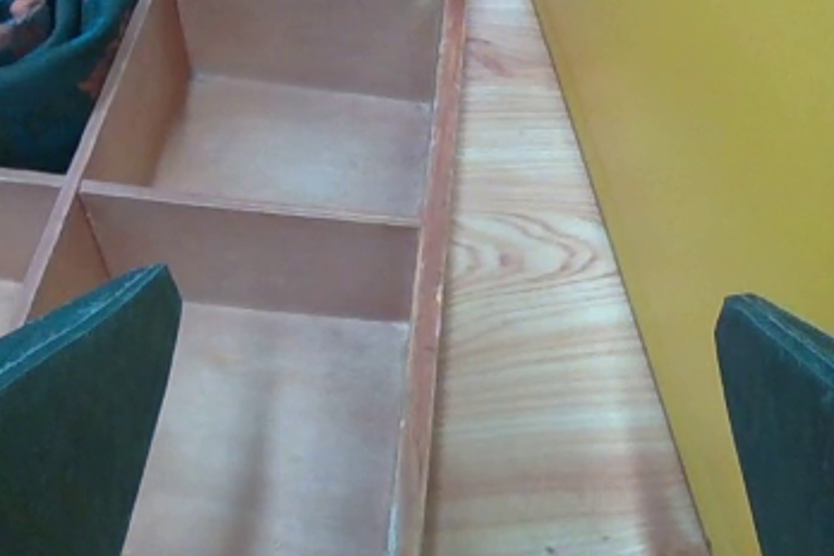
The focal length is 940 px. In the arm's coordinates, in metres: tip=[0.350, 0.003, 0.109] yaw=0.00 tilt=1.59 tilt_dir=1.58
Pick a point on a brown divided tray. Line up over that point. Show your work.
Brown divided tray: pixel (269, 147)
Going straight down, the gripper lands at: (429, 444)
Gap right in the image ~ -0.052 m
Gap up in the image ~ 0.113 m
Image right, in the arm's axes = (cos(yaw), sin(yaw)) = (cos(0.00), sin(0.00)) = (1.000, 0.000)
Image up, in the arm's axes = (-sin(yaw), cos(yaw)) = (0.000, 1.000)
Move = gap right * image right + gap up * image up = -0.052 * (1.000, 0.000) + 0.113 * (0.000, 1.000) = (-0.052, 0.113) m
Goal = tip + move = (0.350, 0.003) + (-0.052, 0.113) = (0.298, 0.116) m
Distance to move = sqrt((-0.052)**2 + 0.113**2) = 0.124 m
Lined up before the move (within 0.02 m)? 0.124 >= 0.02, so no
